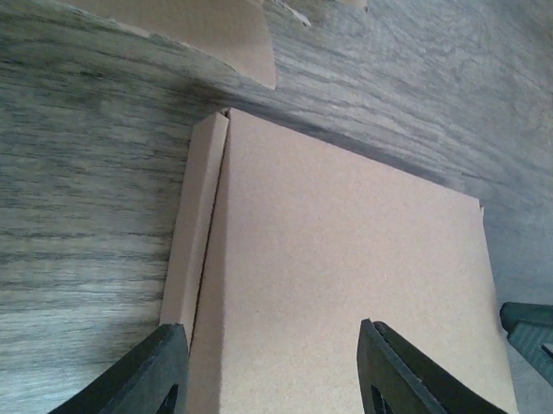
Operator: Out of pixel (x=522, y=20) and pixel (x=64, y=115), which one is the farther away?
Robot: Pixel (x=522, y=20).
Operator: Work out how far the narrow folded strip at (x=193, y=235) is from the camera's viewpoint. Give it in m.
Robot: 0.147 m.
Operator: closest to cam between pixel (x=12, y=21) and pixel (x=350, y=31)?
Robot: Pixel (x=12, y=21).
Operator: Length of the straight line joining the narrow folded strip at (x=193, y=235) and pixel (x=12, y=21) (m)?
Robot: 0.105 m.
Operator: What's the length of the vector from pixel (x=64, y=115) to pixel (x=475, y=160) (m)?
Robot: 0.301 m.
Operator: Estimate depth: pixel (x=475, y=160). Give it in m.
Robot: 0.309 m.
